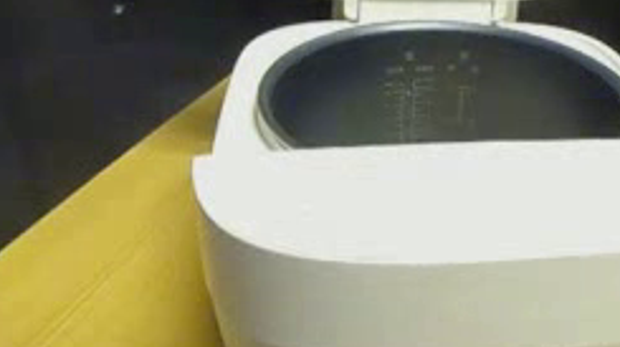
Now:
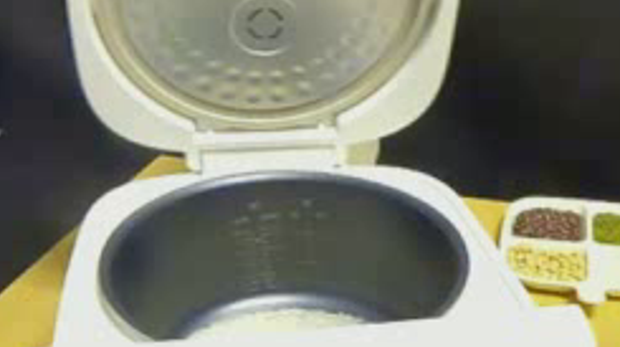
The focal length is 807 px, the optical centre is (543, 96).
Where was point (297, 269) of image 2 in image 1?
[447, 124]
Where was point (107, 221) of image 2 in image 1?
[263, 58]
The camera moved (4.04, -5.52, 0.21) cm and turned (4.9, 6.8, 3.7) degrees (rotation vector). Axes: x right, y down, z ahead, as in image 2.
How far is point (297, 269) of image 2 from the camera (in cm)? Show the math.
Match in image 1: (447, 124)
Lens distortion: too large to triangulate
Estimated depth ~ 50.9 cm
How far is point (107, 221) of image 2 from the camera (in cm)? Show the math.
Match in image 1: (263, 58)
Lens distortion: too large to triangulate
Estimated depth ~ 41.6 cm
